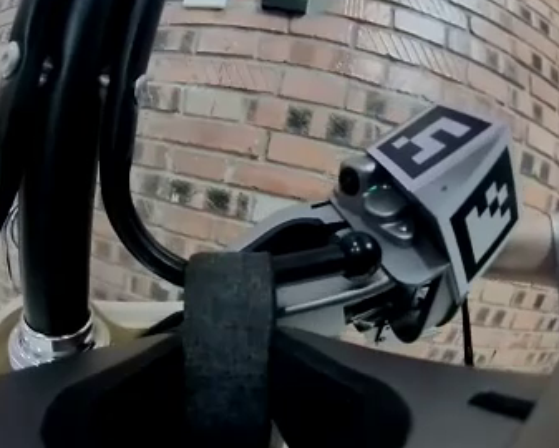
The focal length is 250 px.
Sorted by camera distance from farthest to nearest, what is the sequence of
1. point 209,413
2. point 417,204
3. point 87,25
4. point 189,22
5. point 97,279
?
point 97,279
point 189,22
point 417,204
point 209,413
point 87,25

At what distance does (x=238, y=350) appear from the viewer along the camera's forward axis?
0.086m

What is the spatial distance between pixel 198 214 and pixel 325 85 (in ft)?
1.121

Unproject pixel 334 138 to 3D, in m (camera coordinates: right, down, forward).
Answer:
(0.102, -0.152, 0.442)

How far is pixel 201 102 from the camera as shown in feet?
1.382

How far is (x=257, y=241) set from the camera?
0.161 metres

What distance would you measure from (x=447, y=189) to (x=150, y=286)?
0.557 meters

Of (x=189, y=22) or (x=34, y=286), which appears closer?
(x=34, y=286)

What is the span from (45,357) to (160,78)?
0.498 metres

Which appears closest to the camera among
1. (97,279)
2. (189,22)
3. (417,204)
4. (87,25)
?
(87,25)

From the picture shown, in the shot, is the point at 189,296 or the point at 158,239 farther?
the point at 158,239

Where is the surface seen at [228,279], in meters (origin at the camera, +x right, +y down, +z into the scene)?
(-0.019, 0.021, 0.093)

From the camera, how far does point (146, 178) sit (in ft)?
1.476

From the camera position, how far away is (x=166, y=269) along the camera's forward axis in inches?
3.76

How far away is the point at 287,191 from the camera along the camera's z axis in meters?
0.461

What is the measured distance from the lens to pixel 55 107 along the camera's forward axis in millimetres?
57

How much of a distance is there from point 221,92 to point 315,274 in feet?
1.404

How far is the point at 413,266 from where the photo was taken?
10.7cm

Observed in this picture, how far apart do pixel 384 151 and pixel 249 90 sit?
14.39 inches

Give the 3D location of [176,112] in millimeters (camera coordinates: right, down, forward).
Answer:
(-191, -218, 424)

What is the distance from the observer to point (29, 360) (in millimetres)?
79

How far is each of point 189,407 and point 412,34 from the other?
61.4cm

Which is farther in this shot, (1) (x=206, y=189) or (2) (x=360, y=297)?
(1) (x=206, y=189)
